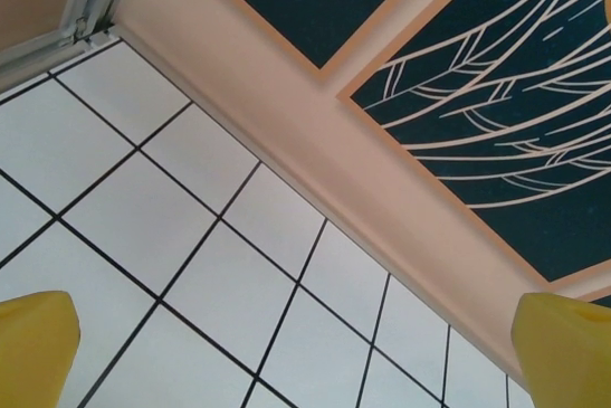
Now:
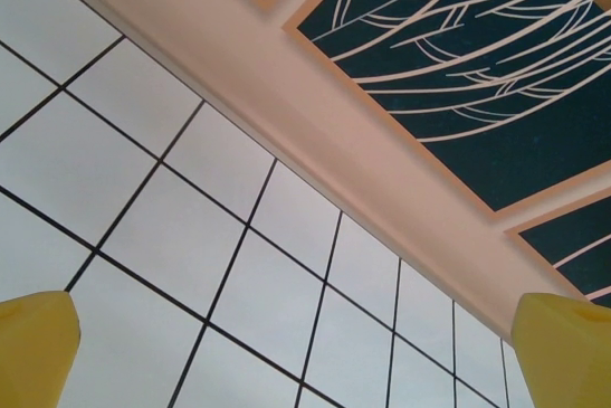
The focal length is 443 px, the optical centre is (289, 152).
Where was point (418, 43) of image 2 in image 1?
[466, 113]
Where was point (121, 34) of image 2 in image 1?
[189, 99]
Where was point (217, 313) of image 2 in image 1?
[266, 369]
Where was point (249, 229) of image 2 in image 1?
[299, 287]
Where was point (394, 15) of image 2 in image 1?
[443, 87]
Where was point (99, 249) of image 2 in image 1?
[162, 299]
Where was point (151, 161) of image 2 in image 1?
[211, 218]
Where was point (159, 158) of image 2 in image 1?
[218, 214]
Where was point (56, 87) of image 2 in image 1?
[133, 148]
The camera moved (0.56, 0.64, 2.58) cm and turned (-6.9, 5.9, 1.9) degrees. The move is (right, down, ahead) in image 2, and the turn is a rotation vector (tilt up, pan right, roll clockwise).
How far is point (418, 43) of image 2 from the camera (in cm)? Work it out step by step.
In image 1: (466, 113)
Lens distortion: small
With the camera's turn undone = (466, 113) rotated by (6.9, -5.9, -1.9) degrees = (415, 56)
Disparity in y = 56 − 43 = 13 px
Pixels from centre = 56 − 152 = -96 px
Depth = (focal length × move down − pixels from centre × move ahead) ÷ disparity = (443 × 0.64 − (-96) × 2.58) ÷ 13 = (283.52 − (-247.68)) ÷ 13 = 531.2 ÷ 13 = 40.9 cm
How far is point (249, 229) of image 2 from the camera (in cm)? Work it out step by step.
In image 1: (299, 287)
Lens distortion: small
With the camera's turn undone = (299, 287) rotated by (6.9, -5.9, -1.9) degrees = (257, 231)
Disparity in x = 257 − 249 = 8 px, too small to triangulate
Depth by eye ≈ 41.4 cm
